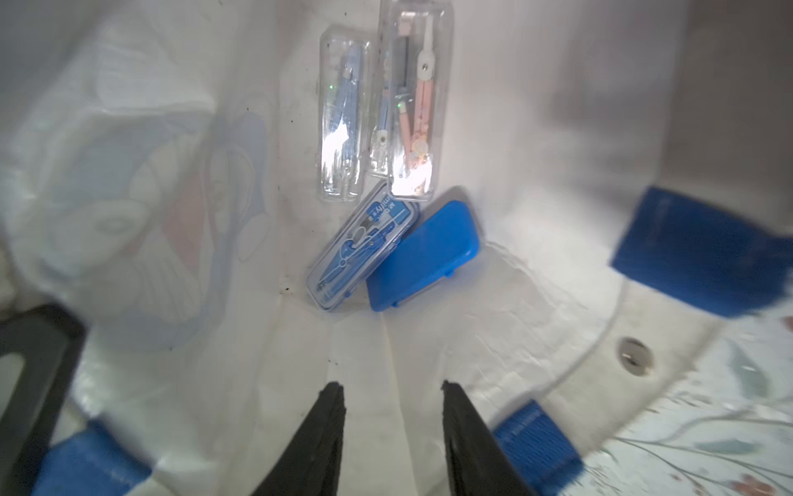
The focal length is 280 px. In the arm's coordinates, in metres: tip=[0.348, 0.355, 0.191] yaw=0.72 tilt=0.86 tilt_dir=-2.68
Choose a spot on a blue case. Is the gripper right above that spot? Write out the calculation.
Blue case: pixel (442, 245)
Where the gripper would land: (567, 277)
Gap right in the picture ≈ -0.085 m
Gap up in the picture ≈ 0.011 m
Picture right, in the arm's axes = (cos(yaw), sin(yaw)) = (cos(0.72), sin(0.72)) = (0.752, 0.659)
Picture up, in the arm's axes = (-sin(yaw), cos(yaw)) = (-0.659, 0.752)
Move = gap right * picture right + gap up * picture up = -0.085 * (0.752, 0.659) + 0.011 * (-0.659, 0.752) = (-0.071, -0.048) m
Goal = tip + move = (0.348, 0.355) + (-0.071, -0.048) = (0.277, 0.307) m
Length of the move = sqrt((-0.071)^2 + (-0.048)^2) = 0.086 m
Lined up (within 0.02 m)? 0.086 >= 0.02, so no
